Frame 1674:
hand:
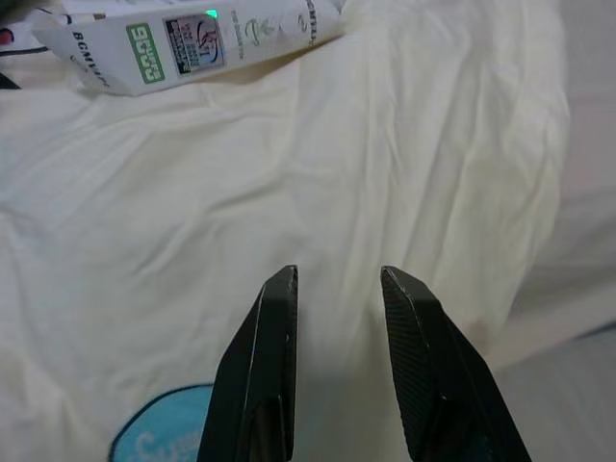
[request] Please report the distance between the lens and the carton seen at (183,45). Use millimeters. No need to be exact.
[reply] 187
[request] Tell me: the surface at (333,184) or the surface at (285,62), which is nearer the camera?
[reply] surface at (333,184)
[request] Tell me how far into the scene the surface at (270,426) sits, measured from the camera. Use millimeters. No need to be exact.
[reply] 70
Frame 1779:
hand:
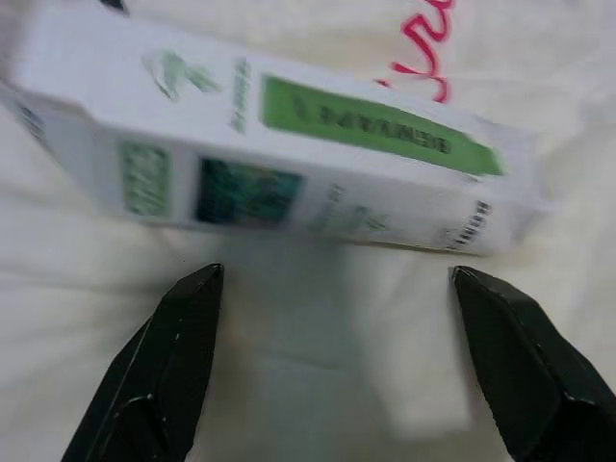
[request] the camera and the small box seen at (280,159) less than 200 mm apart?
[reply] yes
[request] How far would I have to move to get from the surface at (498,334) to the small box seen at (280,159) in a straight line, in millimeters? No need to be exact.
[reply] 60
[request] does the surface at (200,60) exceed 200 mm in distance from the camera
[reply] no
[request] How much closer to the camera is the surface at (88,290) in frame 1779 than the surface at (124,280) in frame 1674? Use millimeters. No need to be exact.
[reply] 64
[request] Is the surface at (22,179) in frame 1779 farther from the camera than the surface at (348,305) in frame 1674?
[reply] no
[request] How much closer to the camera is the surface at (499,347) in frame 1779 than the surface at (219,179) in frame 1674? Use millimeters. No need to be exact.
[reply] 89
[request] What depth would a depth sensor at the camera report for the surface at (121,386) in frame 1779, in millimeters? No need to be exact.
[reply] 66
